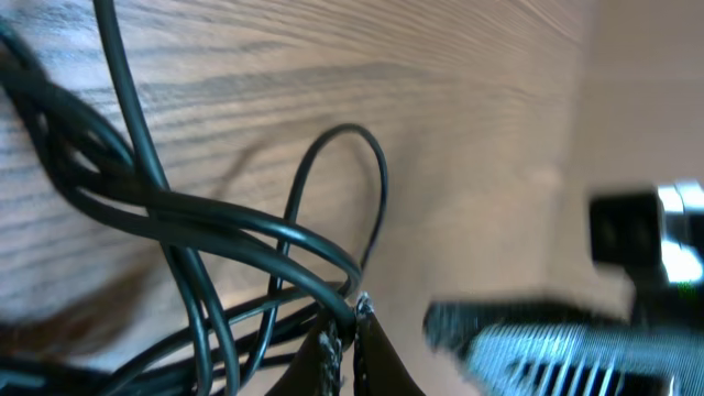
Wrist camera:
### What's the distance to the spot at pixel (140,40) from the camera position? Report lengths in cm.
12.7

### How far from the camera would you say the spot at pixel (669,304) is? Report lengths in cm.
15.2

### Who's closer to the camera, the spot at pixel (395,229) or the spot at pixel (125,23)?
spot at pixel (125,23)

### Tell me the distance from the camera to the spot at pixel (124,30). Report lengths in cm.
12.3

